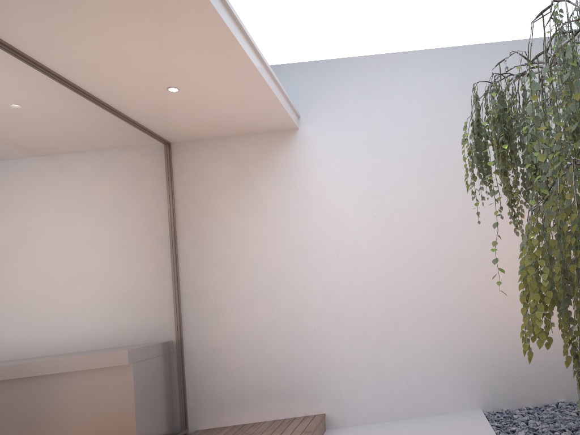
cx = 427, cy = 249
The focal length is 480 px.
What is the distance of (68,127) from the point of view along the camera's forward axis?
2.87 m

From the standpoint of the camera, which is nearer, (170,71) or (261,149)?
(170,71)

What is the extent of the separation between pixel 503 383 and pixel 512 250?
3.73ft

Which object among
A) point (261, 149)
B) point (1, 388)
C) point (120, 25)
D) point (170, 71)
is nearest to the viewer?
point (1, 388)

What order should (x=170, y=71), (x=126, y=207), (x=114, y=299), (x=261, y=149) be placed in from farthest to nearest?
1. (x=261, y=149)
2. (x=126, y=207)
3. (x=114, y=299)
4. (x=170, y=71)

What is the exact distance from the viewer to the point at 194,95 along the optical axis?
3.30 m

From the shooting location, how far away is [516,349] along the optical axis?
408 cm

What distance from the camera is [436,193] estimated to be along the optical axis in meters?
4.17

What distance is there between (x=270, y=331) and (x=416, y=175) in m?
1.81

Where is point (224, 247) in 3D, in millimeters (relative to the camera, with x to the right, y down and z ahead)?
(-1709, -21, 4078)

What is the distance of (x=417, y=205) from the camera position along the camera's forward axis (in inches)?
164

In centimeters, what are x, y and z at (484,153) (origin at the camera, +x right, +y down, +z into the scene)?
(28, -47, 231)

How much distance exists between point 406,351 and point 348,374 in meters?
0.52

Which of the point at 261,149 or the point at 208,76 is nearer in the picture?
the point at 208,76

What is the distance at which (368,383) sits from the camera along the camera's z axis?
402 cm

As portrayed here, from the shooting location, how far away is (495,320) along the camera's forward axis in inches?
161

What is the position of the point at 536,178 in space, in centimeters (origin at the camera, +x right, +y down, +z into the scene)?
(30, -19, 129)

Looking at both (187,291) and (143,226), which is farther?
(187,291)

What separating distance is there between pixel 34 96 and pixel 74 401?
5.64ft

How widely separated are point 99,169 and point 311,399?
7.64 ft

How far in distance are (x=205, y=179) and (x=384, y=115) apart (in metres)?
1.64

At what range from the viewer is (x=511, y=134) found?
78.0 inches

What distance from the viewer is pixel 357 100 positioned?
422 centimetres
